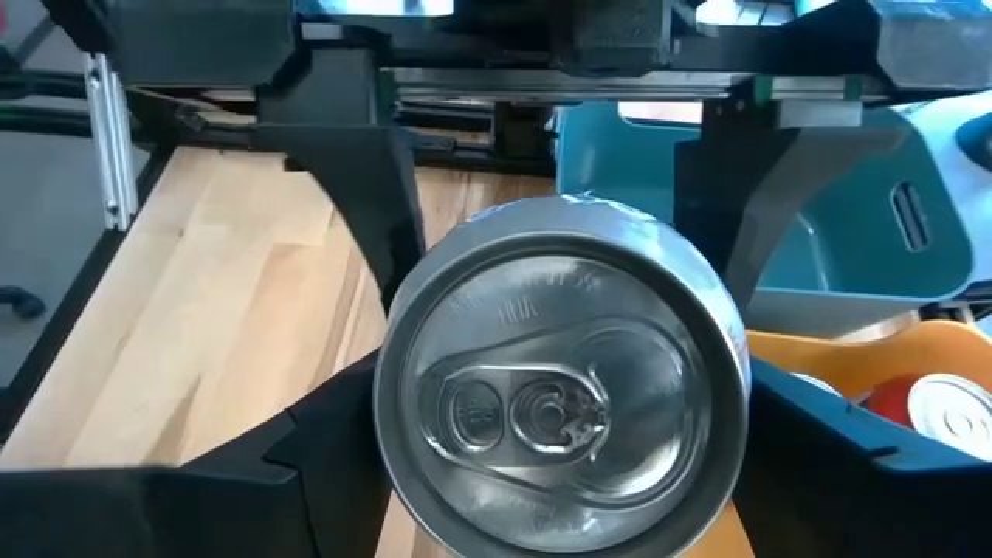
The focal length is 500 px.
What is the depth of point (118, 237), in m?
0.464
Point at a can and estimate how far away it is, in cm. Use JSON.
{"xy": [563, 372], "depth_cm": 8.1}
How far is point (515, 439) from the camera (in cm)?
8.2
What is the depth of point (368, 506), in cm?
8.5
